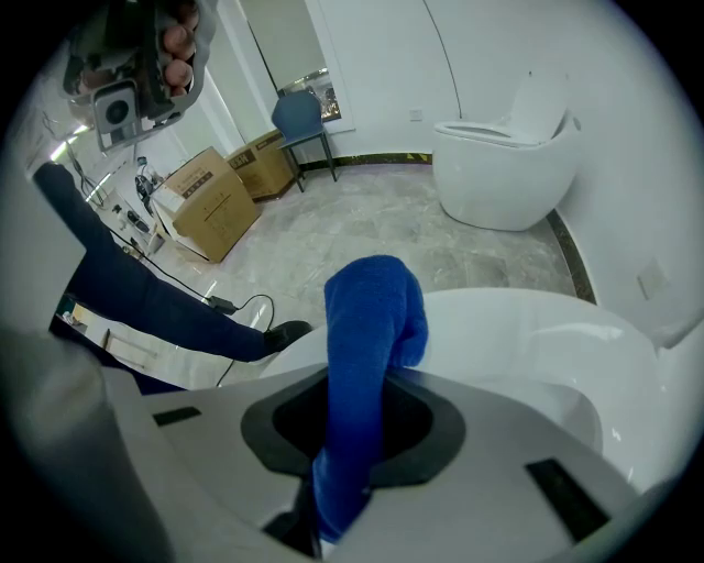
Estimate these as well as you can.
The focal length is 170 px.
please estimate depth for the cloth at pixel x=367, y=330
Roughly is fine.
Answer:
The camera is 0.08 meters from the cloth at pixel x=367, y=330.
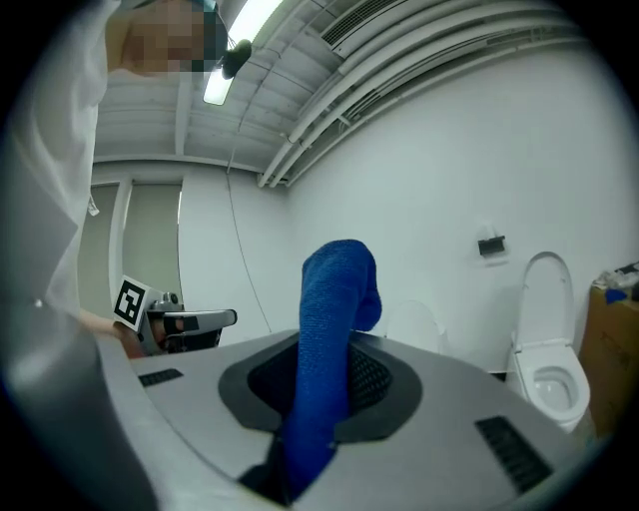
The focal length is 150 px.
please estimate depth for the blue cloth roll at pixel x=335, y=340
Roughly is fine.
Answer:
The camera is 0.08 meters from the blue cloth roll at pixel x=335, y=340.
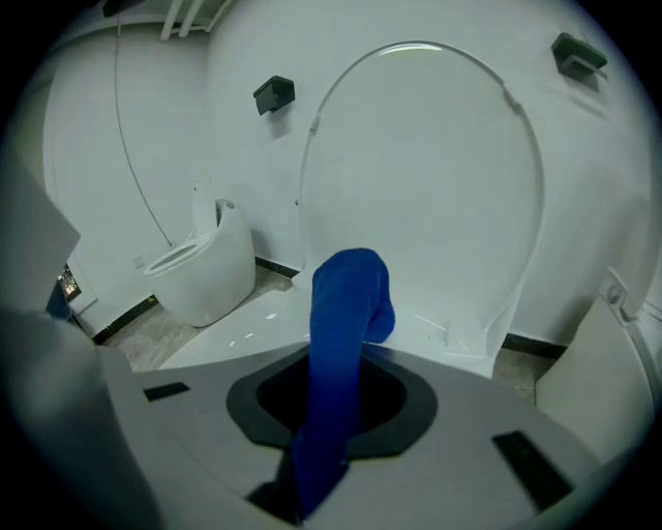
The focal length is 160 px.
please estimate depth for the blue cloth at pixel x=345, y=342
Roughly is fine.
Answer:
The camera is 0.08 meters from the blue cloth at pixel x=345, y=342.
